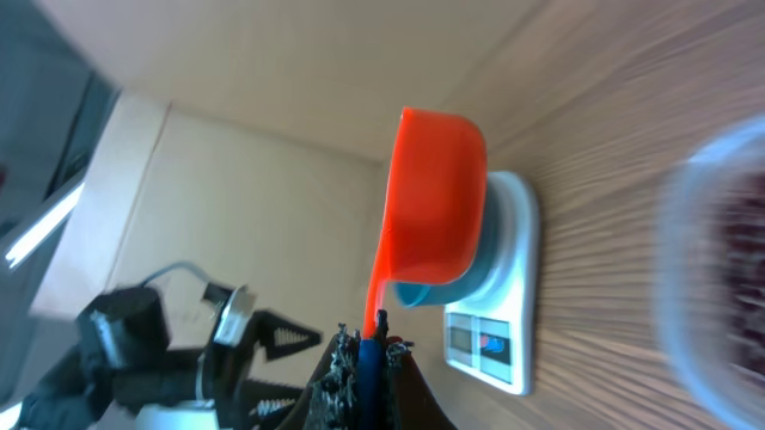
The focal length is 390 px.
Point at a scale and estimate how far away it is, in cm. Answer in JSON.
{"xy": [490, 318], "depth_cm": 38.6}
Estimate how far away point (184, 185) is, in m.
1.084
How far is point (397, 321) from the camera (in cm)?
72.1
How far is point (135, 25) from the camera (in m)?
0.727
